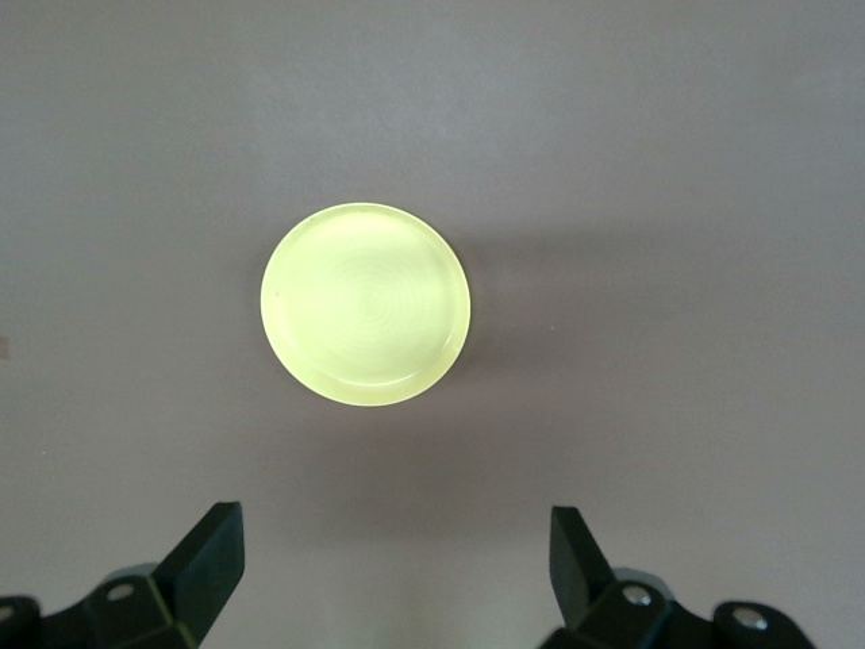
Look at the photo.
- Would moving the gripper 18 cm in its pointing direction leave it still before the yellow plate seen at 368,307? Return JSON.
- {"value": true}
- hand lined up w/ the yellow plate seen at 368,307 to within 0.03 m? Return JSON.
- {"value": false}
